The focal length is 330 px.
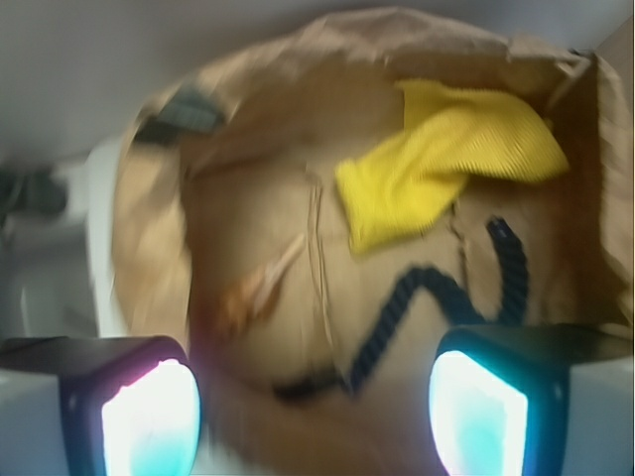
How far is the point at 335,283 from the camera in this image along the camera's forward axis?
0.22 metres

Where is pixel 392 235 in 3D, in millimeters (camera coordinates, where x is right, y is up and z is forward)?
(57, 5, 207)

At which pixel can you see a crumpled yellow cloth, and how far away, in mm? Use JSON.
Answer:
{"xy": [446, 169], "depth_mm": 189}

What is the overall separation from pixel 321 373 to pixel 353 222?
0.328 feet

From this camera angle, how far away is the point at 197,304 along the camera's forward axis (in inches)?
8.47

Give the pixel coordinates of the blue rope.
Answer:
(452, 291)

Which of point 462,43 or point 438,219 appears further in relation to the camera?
point 438,219

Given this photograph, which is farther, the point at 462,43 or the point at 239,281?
the point at 239,281

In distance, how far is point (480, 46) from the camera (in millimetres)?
136

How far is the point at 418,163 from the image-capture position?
0.654ft

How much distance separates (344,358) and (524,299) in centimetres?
12.5

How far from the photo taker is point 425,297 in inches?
8.44

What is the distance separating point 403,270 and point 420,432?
0.349ft

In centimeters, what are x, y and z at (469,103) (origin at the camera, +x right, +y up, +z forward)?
(9.0, 7.5, 17.0)

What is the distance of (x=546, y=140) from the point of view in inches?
5.96

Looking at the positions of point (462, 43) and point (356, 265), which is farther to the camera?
point (356, 265)

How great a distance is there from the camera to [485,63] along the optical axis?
0.14 meters

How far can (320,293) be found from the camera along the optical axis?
0.22 metres

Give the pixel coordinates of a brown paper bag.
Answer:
[149, 249]

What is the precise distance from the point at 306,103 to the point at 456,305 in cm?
16.0
